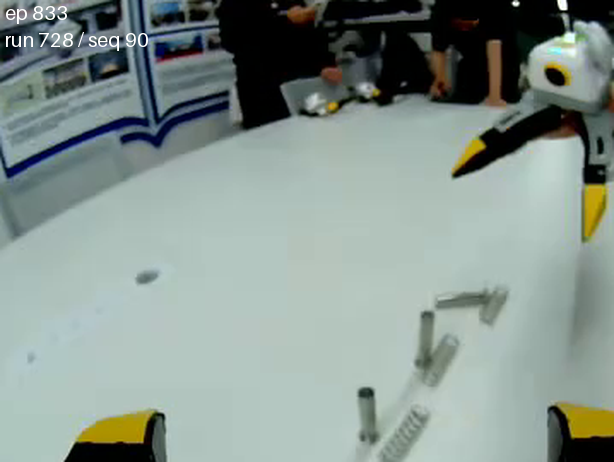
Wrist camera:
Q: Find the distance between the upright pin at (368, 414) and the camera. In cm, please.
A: 21.7
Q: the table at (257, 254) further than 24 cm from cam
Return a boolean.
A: True
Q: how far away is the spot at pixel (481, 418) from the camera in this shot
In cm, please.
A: 23.0
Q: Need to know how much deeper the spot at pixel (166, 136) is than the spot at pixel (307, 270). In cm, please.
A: 178.9
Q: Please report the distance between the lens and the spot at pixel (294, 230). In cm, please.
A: 55.0
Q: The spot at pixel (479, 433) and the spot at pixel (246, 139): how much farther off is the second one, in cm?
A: 96.5
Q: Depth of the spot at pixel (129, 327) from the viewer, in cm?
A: 39.1
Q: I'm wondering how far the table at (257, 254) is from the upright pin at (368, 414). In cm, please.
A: 31.7
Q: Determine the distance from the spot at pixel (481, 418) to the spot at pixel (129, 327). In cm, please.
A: 38.6
